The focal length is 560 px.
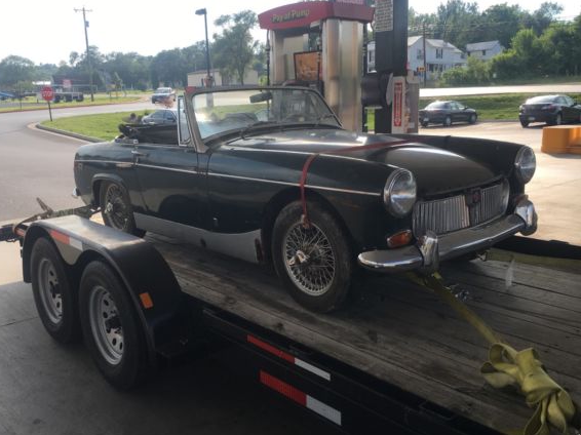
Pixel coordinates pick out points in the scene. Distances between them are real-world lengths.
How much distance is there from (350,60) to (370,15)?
3.07 feet

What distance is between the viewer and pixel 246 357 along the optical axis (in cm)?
292

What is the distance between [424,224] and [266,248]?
103 cm

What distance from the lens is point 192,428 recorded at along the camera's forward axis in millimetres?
3252

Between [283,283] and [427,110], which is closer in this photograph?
[283,283]

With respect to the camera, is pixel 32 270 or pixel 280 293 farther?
pixel 32 270

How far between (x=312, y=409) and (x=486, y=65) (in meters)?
75.0

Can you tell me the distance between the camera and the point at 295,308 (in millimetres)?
3227

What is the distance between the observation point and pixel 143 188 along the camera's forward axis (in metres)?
4.59

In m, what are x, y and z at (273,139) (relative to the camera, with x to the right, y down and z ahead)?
(-0.12, -0.57, 4.03)

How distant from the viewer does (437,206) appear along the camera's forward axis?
321cm

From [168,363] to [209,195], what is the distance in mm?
1246

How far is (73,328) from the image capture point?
410 cm

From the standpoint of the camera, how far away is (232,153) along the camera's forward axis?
3786 millimetres

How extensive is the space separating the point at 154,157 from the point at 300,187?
5.64 feet

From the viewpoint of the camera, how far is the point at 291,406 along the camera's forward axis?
11.5 ft

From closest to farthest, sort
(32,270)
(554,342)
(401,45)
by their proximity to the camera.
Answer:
1. (554,342)
2. (32,270)
3. (401,45)

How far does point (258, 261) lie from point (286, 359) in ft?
3.78

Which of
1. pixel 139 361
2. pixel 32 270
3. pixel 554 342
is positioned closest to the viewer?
pixel 554 342

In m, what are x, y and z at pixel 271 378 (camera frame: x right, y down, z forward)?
(-0.09, 0.79, 2.75)

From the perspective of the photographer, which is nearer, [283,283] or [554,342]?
[554,342]

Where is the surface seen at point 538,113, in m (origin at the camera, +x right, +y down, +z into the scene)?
(10.41, -4.38, 23.50)

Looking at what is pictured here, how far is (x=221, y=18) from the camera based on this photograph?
42111 millimetres
